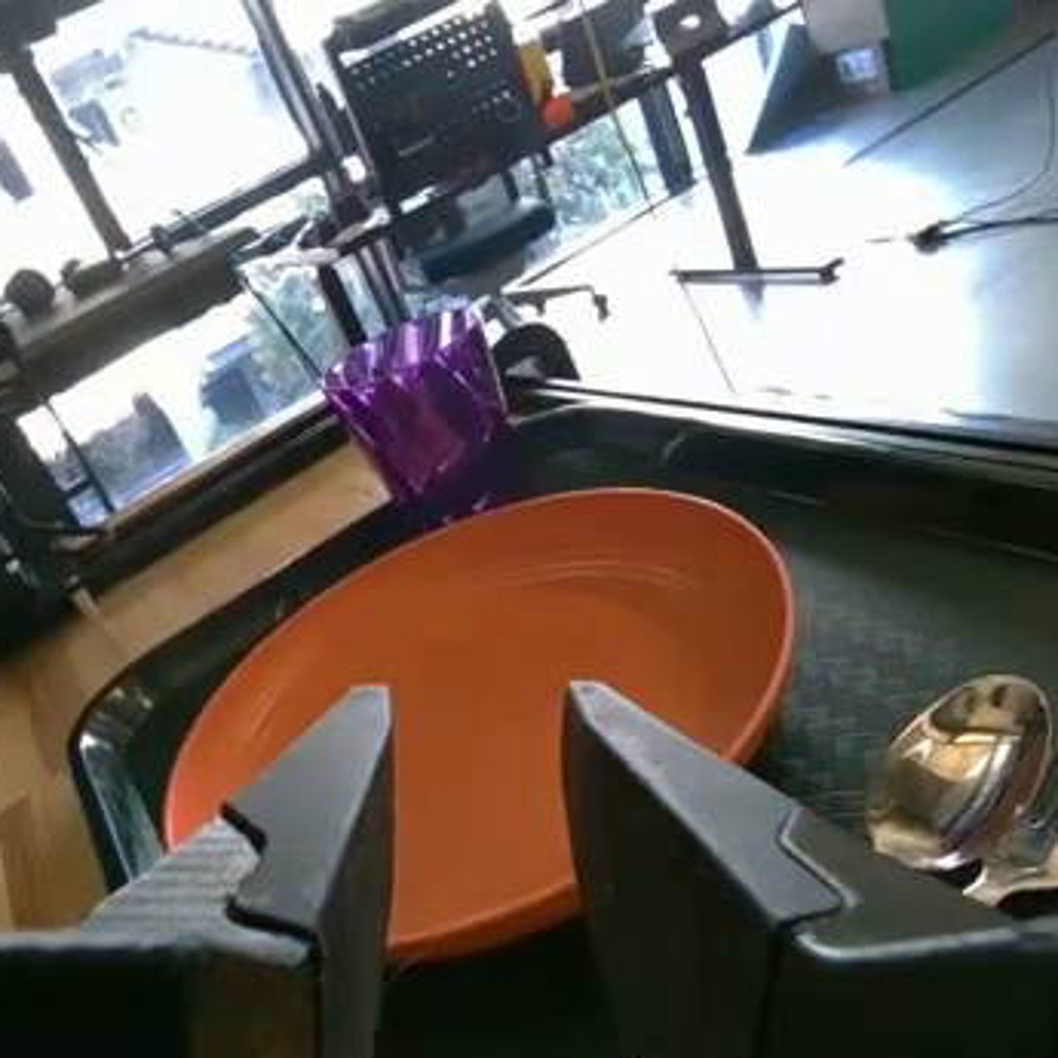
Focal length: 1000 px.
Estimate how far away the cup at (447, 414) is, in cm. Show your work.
Physical size ≈ 7.9 cm
Opposite edges: (366, 456), (500, 388)
Apparent size = √((500 - 366)² + (456 - 388)²) = 150 px
Depth = focal length · physical size / apparent size = 1000 · 7.9 / 150 = 52.7 cm
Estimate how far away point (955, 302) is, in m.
2.478
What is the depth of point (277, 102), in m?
3.309
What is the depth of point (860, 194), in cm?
337.8
